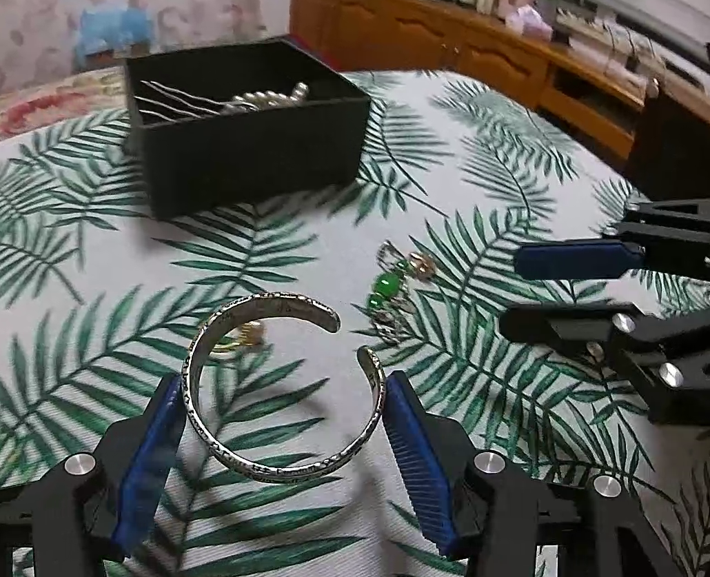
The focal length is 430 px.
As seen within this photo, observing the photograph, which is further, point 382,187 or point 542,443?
point 382,187

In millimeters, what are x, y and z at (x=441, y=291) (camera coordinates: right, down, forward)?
(43, 2, 208)

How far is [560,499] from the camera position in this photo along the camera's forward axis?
0.07m

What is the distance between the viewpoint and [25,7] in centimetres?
111.2

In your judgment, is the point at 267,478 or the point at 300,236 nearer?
the point at 267,478

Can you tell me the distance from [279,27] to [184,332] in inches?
93.19

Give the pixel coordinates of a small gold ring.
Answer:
[251,333]

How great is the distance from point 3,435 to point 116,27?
2.04 metres

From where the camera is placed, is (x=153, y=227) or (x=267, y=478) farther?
(x=153, y=227)

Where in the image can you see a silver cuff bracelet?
(278,462)

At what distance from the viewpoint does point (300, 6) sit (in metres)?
1.89

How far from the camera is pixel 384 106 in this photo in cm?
35.7

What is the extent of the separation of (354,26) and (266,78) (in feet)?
5.65

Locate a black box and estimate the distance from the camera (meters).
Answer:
(258, 149), 0.205 meters

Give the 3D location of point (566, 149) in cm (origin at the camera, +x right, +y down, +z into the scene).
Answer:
(22.2, -13.7, 38.0)

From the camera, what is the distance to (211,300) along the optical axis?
0.18 meters

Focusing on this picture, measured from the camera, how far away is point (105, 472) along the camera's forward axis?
0.07 meters

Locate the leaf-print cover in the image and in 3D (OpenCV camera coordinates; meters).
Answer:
(10, 342), at (-0.147, 0.025, 0.138)

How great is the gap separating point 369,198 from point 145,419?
0.19m

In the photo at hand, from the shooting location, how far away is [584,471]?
0.15 metres

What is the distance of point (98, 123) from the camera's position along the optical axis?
0.27m

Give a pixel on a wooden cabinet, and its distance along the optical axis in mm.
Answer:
(458, 38), 1319 mm
